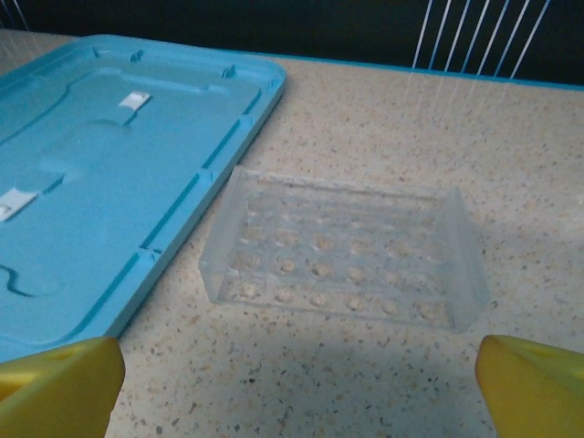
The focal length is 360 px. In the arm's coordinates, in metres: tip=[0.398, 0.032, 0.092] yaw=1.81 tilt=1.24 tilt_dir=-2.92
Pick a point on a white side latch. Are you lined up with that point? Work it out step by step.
White side latch: pixel (15, 200)
Spot straight below the gripper: (290, 436)
Error right in the image ≈ -0.182 m
Error up in the image ≈ 0.133 m
Image right, in the arm's axes = (cos(yaw), sin(yaw)) = (cos(1.81), sin(1.81)) = (-0.237, 0.972)
Image up, in the arm's axes = (-sin(yaw), cos(yaw)) = (-0.972, -0.237)
Move = error right * image right + error up * image up = -0.182 * (-0.237, 0.972) + 0.133 * (-0.972, -0.237) = (-0.086, -0.208) m
Target = tip + move = (0.398, 0.032) + (-0.086, -0.208) = (0.312, -0.176) m
Length of the move = sqrt((-0.086)^2 + (-0.208)^2) = 0.225 m
Lined up (within 0.02 m)? 0.225 >= 0.02, so no
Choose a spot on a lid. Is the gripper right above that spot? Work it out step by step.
Lid: pixel (124, 131)
Spot straight below the gripper: (290, 436)
Error right in the image ≈ -0.136 m
Error up in the image ≈ 0.214 m
Image right, in the arm's axes = (cos(yaw), sin(yaw)) = (cos(1.81), sin(1.81)) = (-0.237, 0.972)
Image up, in the arm's axes = (-sin(yaw), cos(yaw)) = (-0.972, -0.237)
Move = error right * image right + error up * image up = -0.136 * (-0.237, 0.972) + 0.214 * (-0.972, -0.237) = (-0.176, -0.183) m
Target = tip + move = (0.398, 0.032) + (-0.176, -0.183) = (0.222, -0.151) m
Length of the move = sqrt((-0.176)^2 + (-0.183)^2) = 0.254 m
Lined up (within 0.02 m)? 0.254 >= 0.02, so no
